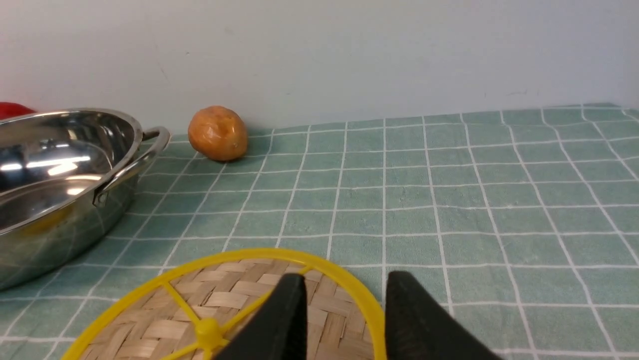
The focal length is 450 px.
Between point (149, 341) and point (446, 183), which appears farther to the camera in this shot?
point (446, 183)

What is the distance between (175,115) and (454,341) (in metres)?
0.570

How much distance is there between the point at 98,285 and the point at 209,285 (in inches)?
4.20

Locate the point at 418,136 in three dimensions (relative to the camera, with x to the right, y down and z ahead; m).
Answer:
(0.101, -0.058, 0.511)

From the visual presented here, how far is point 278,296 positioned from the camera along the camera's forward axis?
10.0 centimetres

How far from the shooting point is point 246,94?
0.559m

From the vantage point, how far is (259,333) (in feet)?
0.280

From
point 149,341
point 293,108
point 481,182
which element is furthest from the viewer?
point 293,108

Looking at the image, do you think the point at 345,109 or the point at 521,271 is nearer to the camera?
the point at 521,271

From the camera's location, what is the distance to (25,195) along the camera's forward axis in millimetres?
496

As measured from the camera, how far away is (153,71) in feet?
1.826

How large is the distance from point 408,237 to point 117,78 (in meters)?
0.423

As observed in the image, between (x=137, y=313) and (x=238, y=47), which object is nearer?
(x=137, y=313)

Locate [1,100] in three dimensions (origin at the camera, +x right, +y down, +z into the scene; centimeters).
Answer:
(-43.7, -11.7, 60.5)

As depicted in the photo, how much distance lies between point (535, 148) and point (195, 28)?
1.281ft

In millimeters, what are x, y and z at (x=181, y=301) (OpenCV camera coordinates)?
(-103, 80, 320)

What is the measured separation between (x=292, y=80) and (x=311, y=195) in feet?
0.556

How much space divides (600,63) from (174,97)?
19.56 inches

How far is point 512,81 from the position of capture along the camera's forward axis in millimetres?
513

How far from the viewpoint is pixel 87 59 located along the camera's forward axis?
55.6 centimetres

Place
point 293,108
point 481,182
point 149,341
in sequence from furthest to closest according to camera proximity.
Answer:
1. point 293,108
2. point 481,182
3. point 149,341

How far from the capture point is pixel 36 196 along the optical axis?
1.625ft

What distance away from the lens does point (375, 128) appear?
1.783ft
